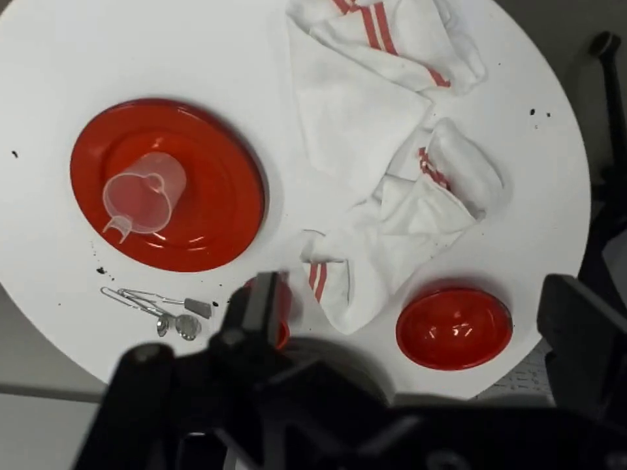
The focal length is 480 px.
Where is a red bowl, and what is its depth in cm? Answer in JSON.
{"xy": [453, 329], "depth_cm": 72.5}
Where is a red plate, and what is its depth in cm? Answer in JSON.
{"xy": [219, 202], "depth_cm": 65.7}
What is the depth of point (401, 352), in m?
0.804
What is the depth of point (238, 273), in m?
0.750
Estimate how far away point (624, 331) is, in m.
0.127
